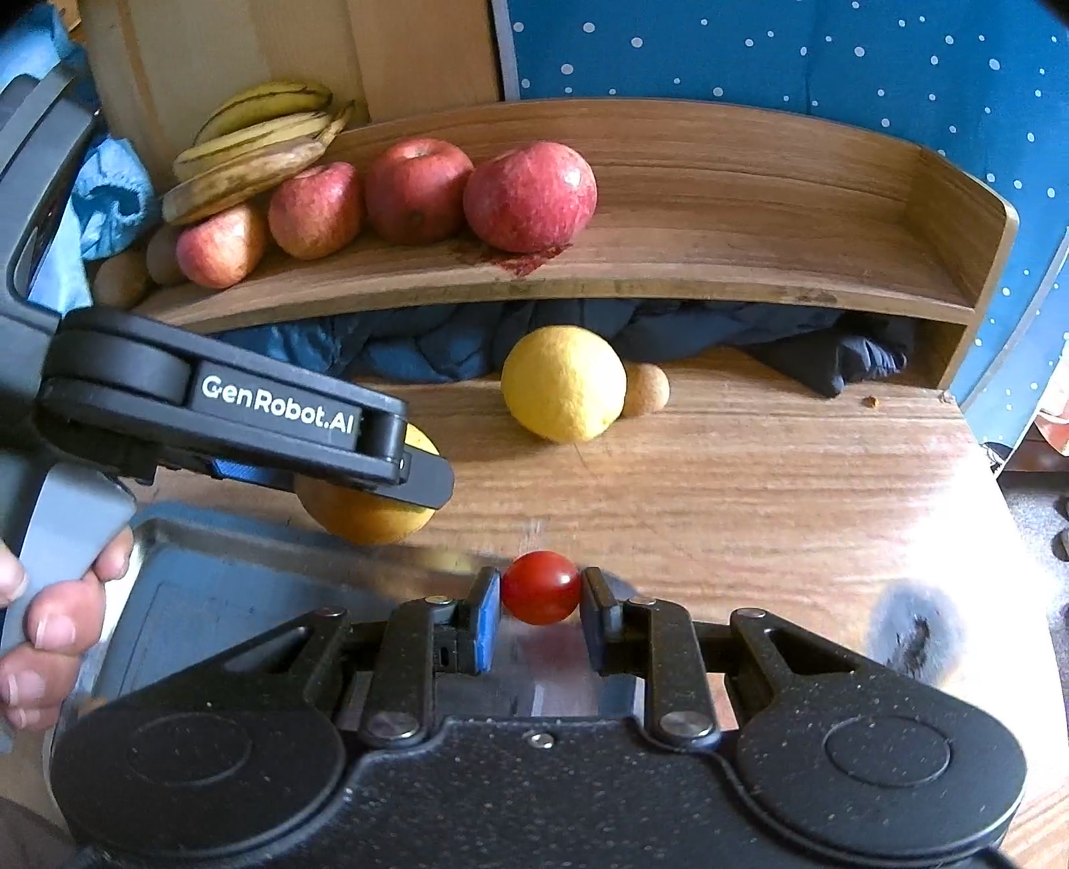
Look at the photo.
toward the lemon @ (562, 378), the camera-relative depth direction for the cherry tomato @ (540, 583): farther
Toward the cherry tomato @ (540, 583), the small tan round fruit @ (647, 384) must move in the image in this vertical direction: down.
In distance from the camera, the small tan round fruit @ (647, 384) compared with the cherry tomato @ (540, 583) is farther.
